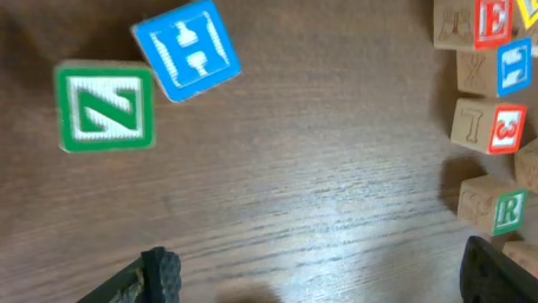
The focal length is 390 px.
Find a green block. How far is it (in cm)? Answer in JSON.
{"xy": [105, 90], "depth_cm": 13.3}
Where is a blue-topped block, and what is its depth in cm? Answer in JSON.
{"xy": [183, 39], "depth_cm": 14.0}
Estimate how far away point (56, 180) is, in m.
0.159
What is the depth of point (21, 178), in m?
0.154
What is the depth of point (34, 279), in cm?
16.4
